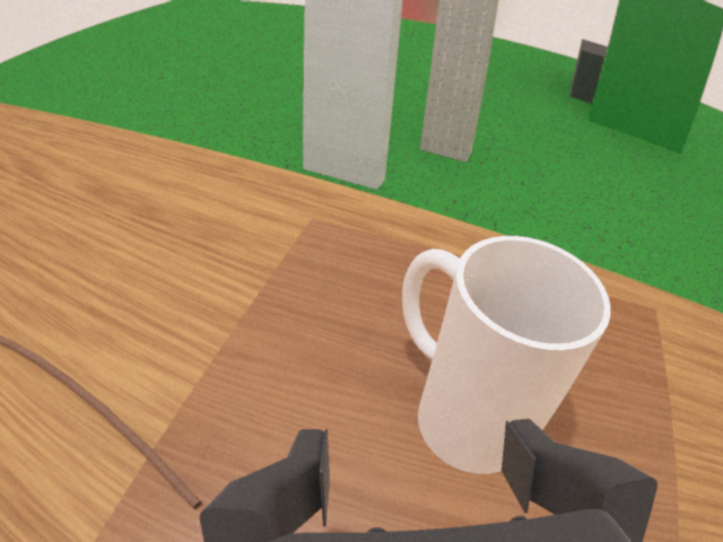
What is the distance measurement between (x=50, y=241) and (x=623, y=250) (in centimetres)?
180.1

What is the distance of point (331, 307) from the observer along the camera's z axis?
34.3 centimetres

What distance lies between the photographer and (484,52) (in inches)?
68.07

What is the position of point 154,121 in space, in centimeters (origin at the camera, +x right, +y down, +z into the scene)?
(-104.0, -75.5, 223.2)

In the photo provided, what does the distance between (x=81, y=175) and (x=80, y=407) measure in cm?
30.5

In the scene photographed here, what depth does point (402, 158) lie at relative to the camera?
2.036 metres

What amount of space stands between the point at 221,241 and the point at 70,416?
18.9 cm

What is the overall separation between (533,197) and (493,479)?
1800 mm

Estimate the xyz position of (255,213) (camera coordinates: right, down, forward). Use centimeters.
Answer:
(-9.3, -5.0, 42.4)

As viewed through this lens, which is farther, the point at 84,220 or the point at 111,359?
the point at 84,220

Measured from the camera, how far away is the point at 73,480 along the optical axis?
0.224 m

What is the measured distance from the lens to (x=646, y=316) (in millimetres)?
356

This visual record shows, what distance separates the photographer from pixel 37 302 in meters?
0.322

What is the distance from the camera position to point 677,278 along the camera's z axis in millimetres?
1559

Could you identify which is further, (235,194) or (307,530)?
(235,194)

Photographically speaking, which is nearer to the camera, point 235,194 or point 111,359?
point 111,359

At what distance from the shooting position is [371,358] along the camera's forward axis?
311 mm
